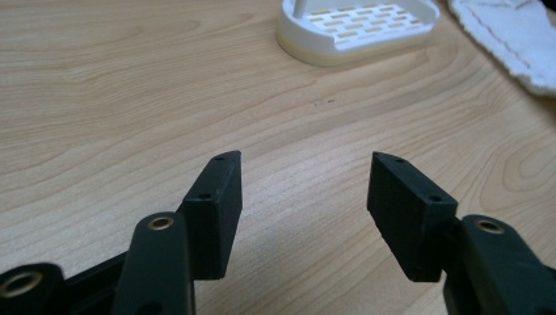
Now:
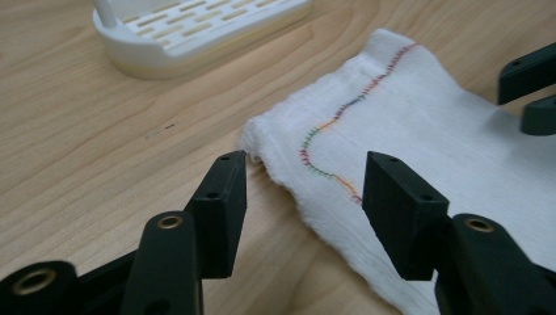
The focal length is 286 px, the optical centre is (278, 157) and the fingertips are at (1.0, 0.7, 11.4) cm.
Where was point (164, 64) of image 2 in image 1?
[328, 54]
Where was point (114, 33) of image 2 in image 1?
[301, 22]
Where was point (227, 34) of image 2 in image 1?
[372, 43]
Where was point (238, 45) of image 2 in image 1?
[374, 53]
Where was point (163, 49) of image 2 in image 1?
[333, 42]
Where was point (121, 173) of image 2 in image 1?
[300, 126]
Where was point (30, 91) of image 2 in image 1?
[225, 52]
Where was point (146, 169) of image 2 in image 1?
[318, 127]
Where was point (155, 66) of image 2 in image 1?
[321, 54]
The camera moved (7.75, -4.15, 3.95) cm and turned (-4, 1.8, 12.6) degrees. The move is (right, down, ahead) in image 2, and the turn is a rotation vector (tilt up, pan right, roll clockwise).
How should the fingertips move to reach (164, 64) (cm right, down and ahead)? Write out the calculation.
Same point in image 1: (328, 54)
Lens distortion: small
With the camera's turn undone = (328, 54) rotated by (4, -1.8, -12.6) degrees = (294, 24)
Parallax in x = 294 - 164 = 130 px
Pixels from centre = 294 - 278 = 16 px
Depth = (focal length * move right - pixels from centre * move ahead) / parallax = (286 * 7.75 - 16 * 3.95) / 130 = (2216.5 - 63.2) / 130 = 2153.3 / 130 = 16.6 cm
Right of the camera = (x - centre x) * depth / focal length = (164 - 278) * 16.6 / 286 = -6.6 cm
Down from the camera = (y - centre y) * depth / focal length = (64 - 157) * 16.6 / 286 = -5.4 cm
From the fingertips = (right, down, depth) - fingertips = (-6.6, -5.4, 16.6) - (1.0, 0.7, 11.4) = (-7.6, -6.1, 5.2) cm
Would the fingertips close on that exact spot? no
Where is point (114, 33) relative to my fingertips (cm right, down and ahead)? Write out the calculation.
Same point in image 1: (301, 22)
Lens distortion: small
With the camera's turn undone = (301, 22) rotated by (4, -1.8, -12.6) degrees = (259, -4)
Parallax in x = 259 - 114 = 145 px
Pixels from centre = 259 - 278 = -19 px
Depth = (focal length * move right - pixels from centre * move ahead) / parallax = (286 * 7.75 - (-19) * 3.95) / 145 = (2216.5 - (-75.05)) / 145 = 2291.55 / 145 = 15.8 cm
Right of the camera = (x - centre x) * depth / focal length = (114 - 278) * 15.8 / 286 = -9.1 cm
Down from the camera = (y - centre y) * depth / focal length = (33 - 157) * 15.8 / 286 = -6.9 cm
From the fingertips = (right, down, depth) - fingertips = (-9.1, -6.9, 15.8) - (1.0, 0.7, 11.4) = (-10.1, -7.6, 4.4) cm
Would the fingertips close on that exact spot? no
